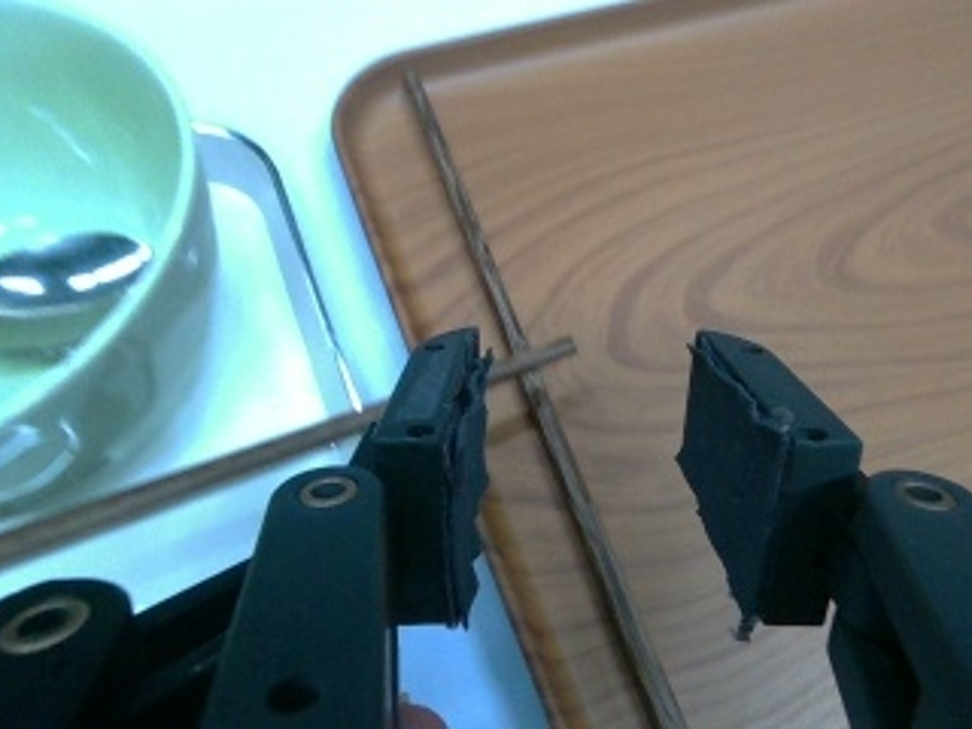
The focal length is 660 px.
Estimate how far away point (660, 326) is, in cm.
18.5
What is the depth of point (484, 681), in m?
0.149
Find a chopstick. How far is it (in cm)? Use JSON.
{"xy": [639, 651], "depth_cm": 14.8}
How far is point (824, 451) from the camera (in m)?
0.074
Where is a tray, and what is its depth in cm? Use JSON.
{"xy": [848, 180], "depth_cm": 21.4}
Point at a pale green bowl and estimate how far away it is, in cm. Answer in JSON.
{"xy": [41, 141], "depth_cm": 16.3}
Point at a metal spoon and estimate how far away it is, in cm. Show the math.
Location: (22, 311)
Endpoints: (0, 263), (46, 356)
Size in the image = sqrt((46 - 0)^2 + (356 - 263)^2) = 104 px
True size ≈ 2.6 cm
Depth = focal length * true size / size in the image = 660 * 2.6 / 104 = 16.5 cm
